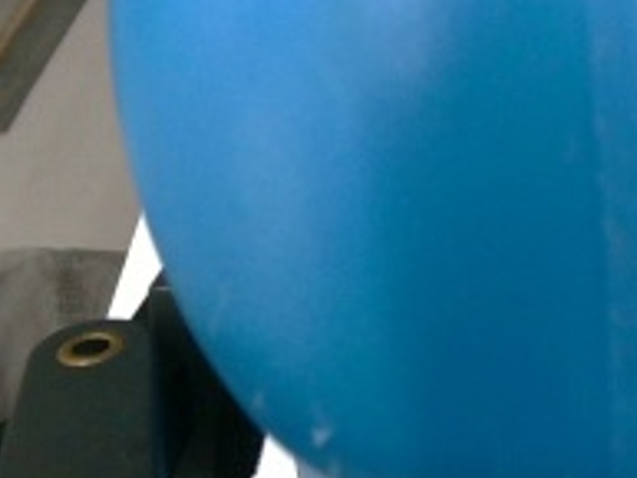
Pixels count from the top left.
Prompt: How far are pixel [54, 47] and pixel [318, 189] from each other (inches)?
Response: Pixel [54, 47] and pixel [318, 189] sit about 61.5 in from each other.

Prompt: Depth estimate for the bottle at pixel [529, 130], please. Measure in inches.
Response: The bottle at pixel [529, 130] sits 1.9 in from the camera.

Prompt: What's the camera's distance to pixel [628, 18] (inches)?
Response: Pixel [628, 18] has a depth from the camera of 1.8 in.

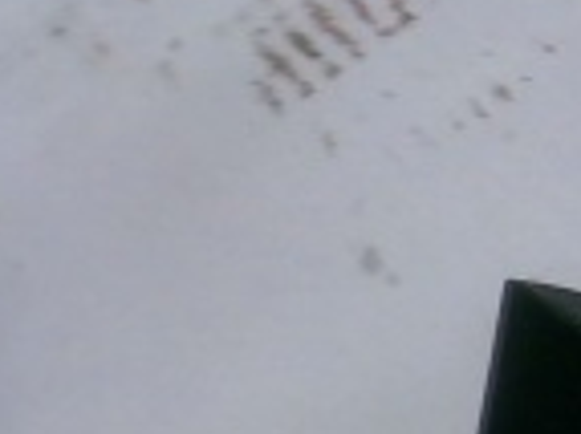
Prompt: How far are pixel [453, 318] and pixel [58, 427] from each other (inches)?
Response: Pixel [453, 318] and pixel [58, 427] sit about 5.7 in from each other.

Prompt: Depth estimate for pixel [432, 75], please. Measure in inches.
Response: Pixel [432, 75] sits 13.3 in from the camera.

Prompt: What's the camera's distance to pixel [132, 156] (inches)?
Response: Pixel [132, 156] has a depth from the camera of 12.3 in.

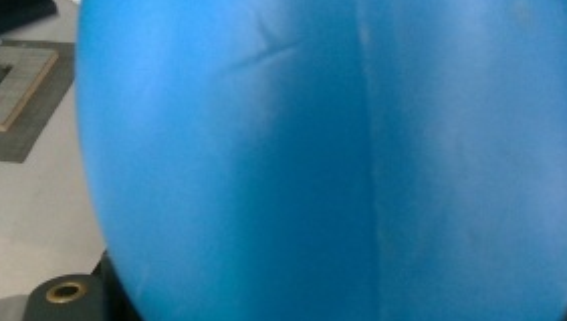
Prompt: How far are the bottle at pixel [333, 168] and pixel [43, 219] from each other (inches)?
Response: The bottle at pixel [333, 168] and pixel [43, 219] sit about 49.4 in from each other.

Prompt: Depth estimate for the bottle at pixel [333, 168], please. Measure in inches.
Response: The bottle at pixel [333, 168] sits 1.9 in from the camera.

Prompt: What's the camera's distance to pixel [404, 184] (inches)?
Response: Pixel [404, 184] has a depth from the camera of 2.0 in.

